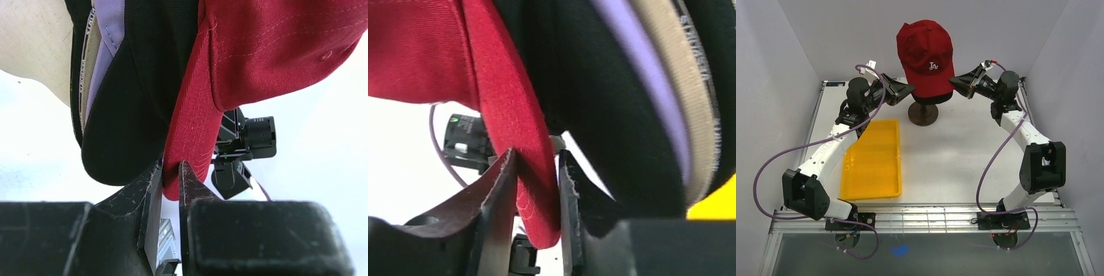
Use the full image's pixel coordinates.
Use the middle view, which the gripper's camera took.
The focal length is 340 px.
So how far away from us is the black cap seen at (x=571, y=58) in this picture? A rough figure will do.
12 centimeters.

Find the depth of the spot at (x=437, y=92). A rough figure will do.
15 centimeters.

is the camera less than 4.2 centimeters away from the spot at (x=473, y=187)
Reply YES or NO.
NO.

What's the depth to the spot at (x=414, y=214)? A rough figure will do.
101 centimeters.

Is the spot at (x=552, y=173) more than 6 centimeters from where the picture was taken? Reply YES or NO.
YES.

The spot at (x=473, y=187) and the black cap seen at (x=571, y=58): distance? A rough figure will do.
6 centimeters.

